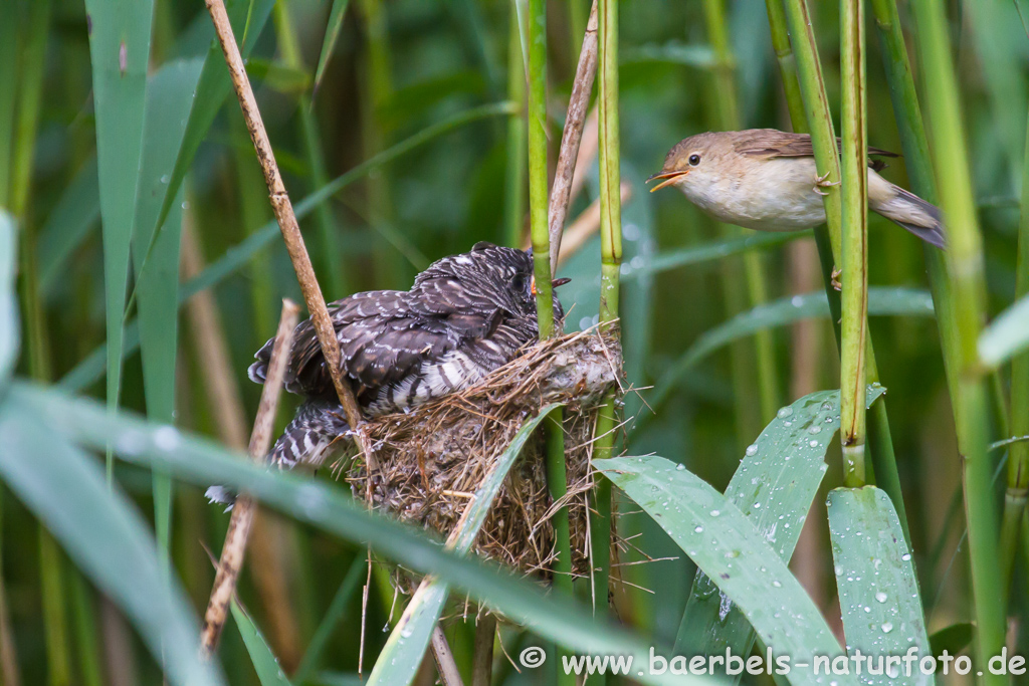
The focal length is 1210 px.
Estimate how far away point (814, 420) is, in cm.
35.8
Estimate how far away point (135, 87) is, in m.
0.343
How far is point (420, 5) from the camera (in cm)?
71.7
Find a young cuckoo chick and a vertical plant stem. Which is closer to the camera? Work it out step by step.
Young cuckoo chick: at (410, 345), depth ≈ 49.2 cm
Vertical plant stem: at (236, 439), depth ≈ 58.2 cm
Compare the depths: 49.2 < 58.2
Answer: young cuckoo chick
